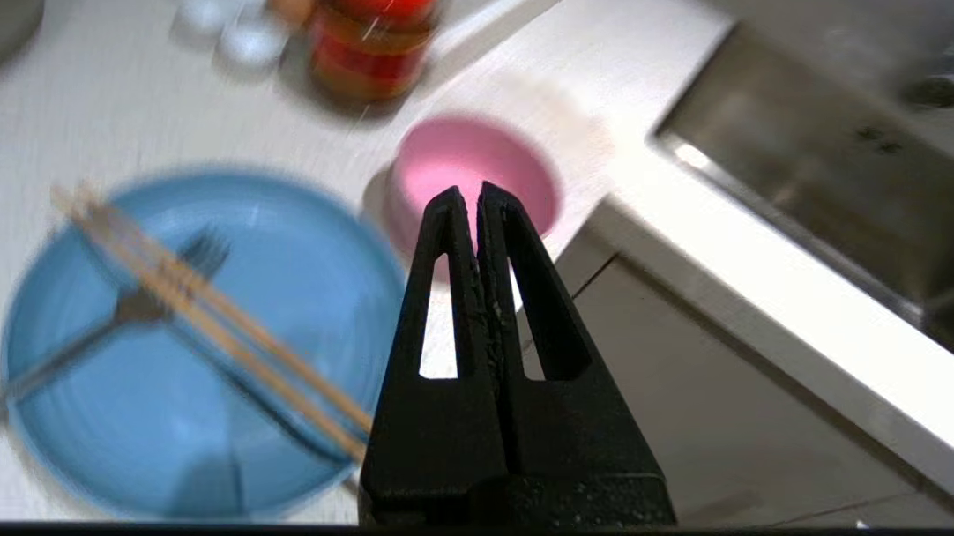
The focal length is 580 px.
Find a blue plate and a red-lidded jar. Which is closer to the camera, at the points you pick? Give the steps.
Blue plate: pixel (153, 428), depth ≈ 27.8 cm
Red-lidded jar: pixel (372, 18), depth ≈ 38.9 cm
Comparison: 27.8 < 38.9
Closer to the camera: blue plate
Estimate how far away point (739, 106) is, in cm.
85.3
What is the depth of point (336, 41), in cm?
39.8
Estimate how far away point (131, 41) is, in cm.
44.0
